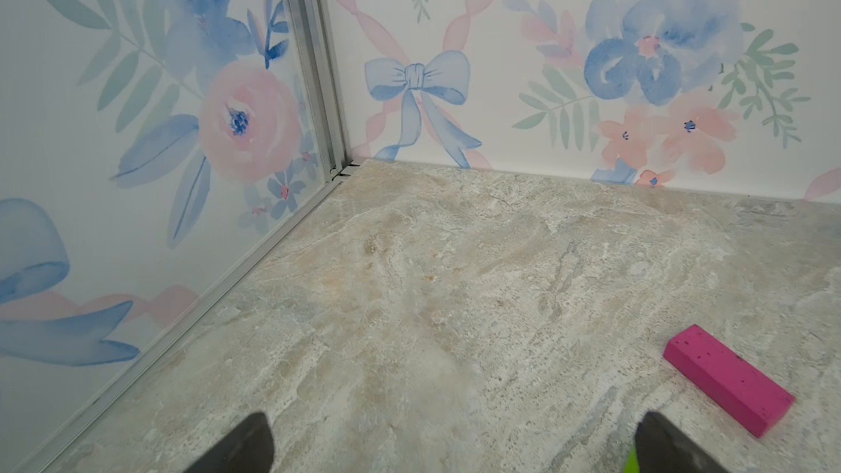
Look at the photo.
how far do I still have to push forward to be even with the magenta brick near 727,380 Roughly 96 millimetres.
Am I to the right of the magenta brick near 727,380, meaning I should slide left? No.
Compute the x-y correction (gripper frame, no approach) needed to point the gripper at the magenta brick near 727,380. 160 millimetres to the right, then 97 millimetres down.
